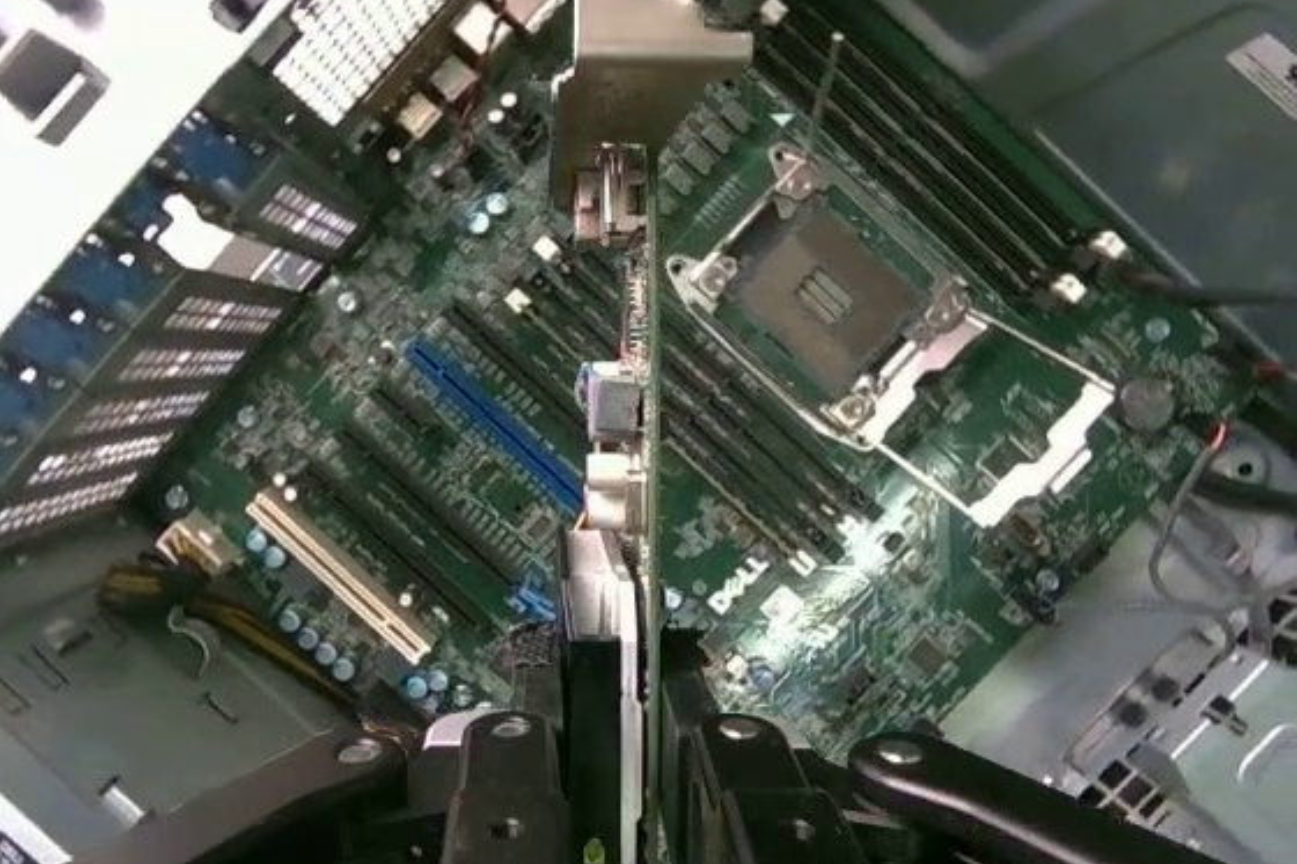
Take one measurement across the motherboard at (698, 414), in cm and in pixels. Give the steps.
Actual size: about 30.2 cm
Opposite edges: (370, 124), (988, 670)
Size in pixels = sqrt((988 - 370)^2 + (670 - 124)^2) = 825 px
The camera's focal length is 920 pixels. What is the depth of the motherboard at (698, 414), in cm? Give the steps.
Depth = focal length * actual size / size in pixels = 920 * 30.2 / 825 = 33.7 cm
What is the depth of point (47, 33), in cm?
35.8
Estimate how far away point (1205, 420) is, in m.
0.334
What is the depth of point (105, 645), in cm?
27.7
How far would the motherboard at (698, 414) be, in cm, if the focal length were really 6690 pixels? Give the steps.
Depth = focal length * actual size / size in pixels = 6690 * 30.2 / 825 = 244.9 cm
